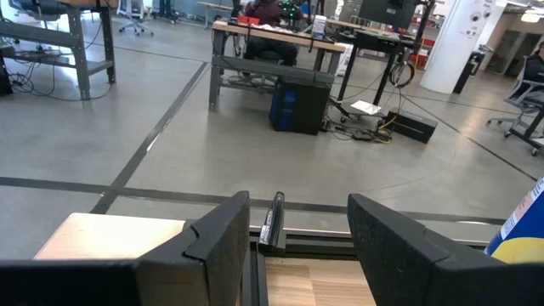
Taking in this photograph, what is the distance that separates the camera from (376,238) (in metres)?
0.08

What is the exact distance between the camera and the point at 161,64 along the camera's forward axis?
2.93 m

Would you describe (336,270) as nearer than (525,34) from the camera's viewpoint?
Yes

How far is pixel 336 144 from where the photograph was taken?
78.66 inches

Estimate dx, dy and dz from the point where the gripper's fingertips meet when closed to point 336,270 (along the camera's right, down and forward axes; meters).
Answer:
(0.048, 0.089, 0.148)

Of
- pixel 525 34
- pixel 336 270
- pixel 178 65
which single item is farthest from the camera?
pixel 525 34

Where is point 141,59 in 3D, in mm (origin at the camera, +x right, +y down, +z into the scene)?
(-1440, -1032, 2961)

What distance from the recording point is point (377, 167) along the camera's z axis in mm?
1797

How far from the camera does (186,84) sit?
2567 mm

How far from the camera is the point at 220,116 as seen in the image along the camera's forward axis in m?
2.11

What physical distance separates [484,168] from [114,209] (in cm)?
244.3

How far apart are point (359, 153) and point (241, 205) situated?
1.93 metres

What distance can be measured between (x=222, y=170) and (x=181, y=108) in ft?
2.86

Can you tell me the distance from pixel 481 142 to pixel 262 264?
3.00m

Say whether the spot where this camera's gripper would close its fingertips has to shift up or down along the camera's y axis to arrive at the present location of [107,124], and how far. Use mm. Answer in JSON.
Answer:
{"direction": "up", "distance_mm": 211}

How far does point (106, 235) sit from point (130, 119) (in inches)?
69.23

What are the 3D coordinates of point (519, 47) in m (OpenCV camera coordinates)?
(3.872, -1.704, 4.301)

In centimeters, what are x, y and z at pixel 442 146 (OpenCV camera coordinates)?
(141.3, -7.2, 229.8)

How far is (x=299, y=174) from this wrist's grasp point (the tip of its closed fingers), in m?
1.47

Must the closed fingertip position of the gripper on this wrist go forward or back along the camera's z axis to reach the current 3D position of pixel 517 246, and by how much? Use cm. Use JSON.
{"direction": "forward", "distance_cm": 15.3}

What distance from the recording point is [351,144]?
2.04 metres

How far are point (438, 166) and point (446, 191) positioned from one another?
0.33m

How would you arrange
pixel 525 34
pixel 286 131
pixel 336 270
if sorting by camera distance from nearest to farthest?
pixel 336 270, pixel 286 131, pixel 525 34

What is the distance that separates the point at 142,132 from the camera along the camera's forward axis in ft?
5.56

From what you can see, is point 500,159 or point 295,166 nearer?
point 295,166

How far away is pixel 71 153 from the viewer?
1394 millimetres

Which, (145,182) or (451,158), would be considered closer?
(145,182)
